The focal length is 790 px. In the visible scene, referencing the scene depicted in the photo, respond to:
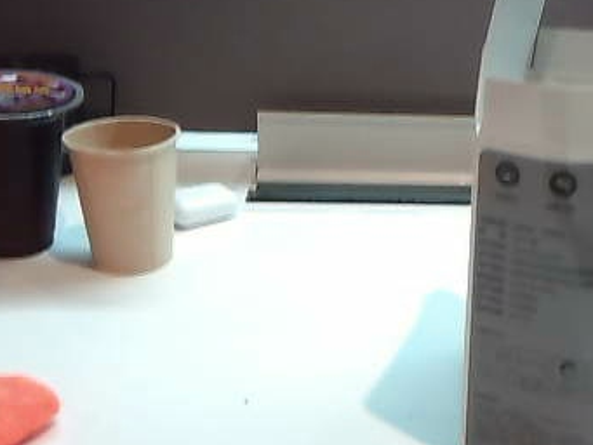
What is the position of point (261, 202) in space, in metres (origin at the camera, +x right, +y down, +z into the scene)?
(-0.029, -0.017, 0.681)

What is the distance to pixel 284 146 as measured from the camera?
0.75 meters

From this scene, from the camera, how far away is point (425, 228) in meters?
0.62

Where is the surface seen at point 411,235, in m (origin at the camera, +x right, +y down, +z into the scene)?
(0.089, 0.011, 0.611)

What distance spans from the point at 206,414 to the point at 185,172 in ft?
1.20

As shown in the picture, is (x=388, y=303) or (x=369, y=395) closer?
(x=369, y=395)

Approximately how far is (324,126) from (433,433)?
401 millimetres

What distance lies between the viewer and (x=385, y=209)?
661 mm

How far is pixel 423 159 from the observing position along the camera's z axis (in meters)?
0.74

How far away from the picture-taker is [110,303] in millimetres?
525

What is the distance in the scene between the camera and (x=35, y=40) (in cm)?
76.1

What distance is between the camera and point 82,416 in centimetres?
42.0

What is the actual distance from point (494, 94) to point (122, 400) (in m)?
0.26

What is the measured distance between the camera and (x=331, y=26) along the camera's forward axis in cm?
73.6

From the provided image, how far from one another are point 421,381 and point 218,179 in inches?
13.88

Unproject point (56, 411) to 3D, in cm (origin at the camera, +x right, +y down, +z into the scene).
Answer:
(-11.4, 9.1, 41.0)

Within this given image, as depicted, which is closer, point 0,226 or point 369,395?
point 369,395

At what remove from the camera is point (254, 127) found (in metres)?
0.78

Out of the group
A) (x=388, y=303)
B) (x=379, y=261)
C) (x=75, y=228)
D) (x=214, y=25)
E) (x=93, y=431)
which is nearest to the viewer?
(x=93, y=431)

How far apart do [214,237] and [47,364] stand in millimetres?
182

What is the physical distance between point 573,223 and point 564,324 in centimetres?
4.6

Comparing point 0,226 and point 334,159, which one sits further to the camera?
point 334,159

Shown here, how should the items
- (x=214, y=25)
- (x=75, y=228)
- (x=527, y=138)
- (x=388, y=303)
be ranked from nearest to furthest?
(x=527, y=138) → (x=388, y=303) → (x=75, y=228) → (x=214, y=25)
